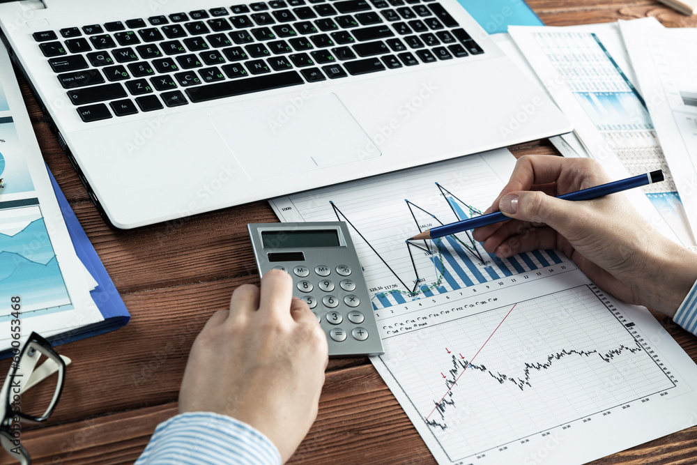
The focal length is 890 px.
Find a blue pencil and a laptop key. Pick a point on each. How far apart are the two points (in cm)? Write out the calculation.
Blue pencil: at (566, 196), depth ≈ 62.1 cm
Laptop key: at (243, 86), depth ≈ 65.0 cm
Gap in the image plane ≈ 24.3 cm
Depth gap = 65.0 - 62.1 = 2.9 cm
Straight-line distance = √(gap in the image plane² + depth gap²) = √(24.3² + 2.9²) = 24.5 cm
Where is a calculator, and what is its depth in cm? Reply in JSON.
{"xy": [323, 279], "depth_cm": 57.1}
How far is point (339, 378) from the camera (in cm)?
53.5
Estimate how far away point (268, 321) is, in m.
0.51
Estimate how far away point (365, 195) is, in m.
0.64
